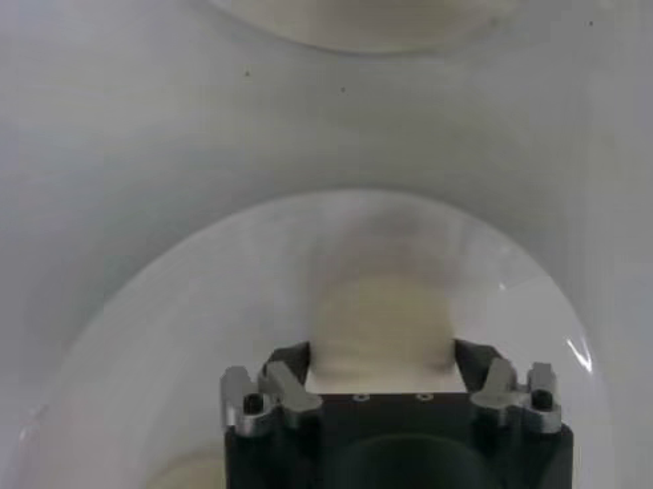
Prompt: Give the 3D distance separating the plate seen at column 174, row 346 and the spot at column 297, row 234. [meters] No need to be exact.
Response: Roughly 0.08 meters in a straight line.

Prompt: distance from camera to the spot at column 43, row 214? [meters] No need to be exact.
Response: Maybe 0.21 meters.

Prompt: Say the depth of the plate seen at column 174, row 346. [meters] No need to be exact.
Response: Its depth is about 0.21 meters.

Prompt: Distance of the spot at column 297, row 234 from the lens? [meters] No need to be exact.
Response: 0.22 meters or so.

